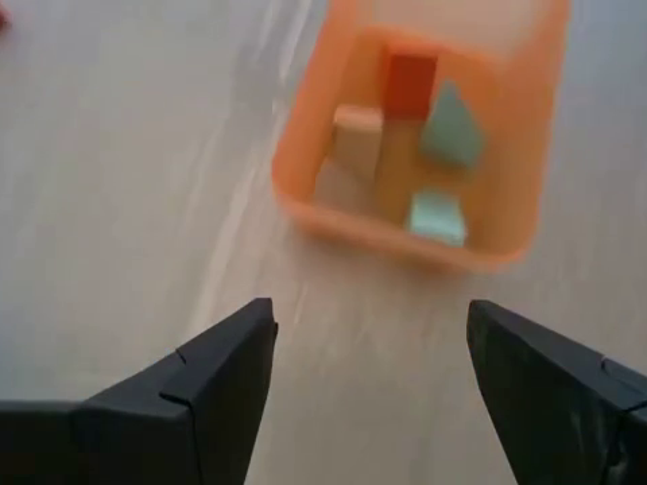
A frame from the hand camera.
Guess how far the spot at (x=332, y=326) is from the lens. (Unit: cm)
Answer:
The distance from the camera to the spot at (x=332, y=326) is 25.3 centimetres.
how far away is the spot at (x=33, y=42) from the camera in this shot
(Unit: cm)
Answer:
The z-distance from the camera to the spot at (x=33, y=42) is 29.6 centimetres.
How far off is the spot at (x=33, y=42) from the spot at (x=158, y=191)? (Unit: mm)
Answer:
Straight-line distance, the spot at (x=158, y=191) to the spot at (x=33, y=42): 146 millimetres.
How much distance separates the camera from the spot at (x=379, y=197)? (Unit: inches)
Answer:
Looking through the camera, the spot at (x=379, y=197) is about 10.8 inches away.
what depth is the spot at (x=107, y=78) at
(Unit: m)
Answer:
From where the picture was taken, the spot at (x=107, y=78) is about 0.291 metres away.
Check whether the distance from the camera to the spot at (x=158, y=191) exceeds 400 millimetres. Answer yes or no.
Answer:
No.
